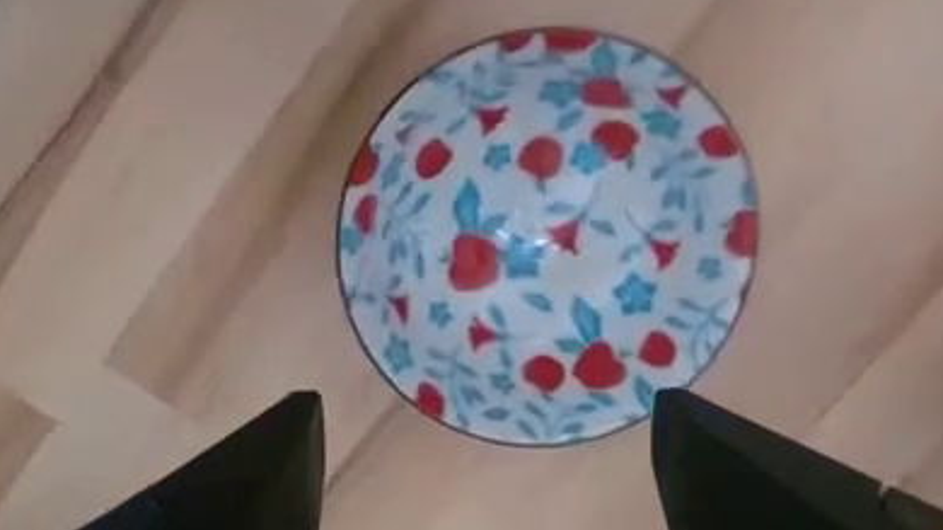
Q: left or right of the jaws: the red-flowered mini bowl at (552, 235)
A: Right.
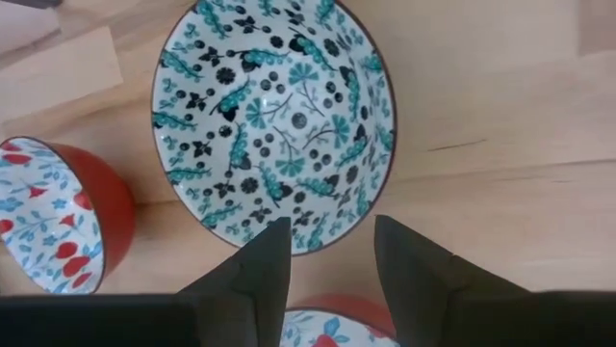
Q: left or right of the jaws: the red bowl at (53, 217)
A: Left.
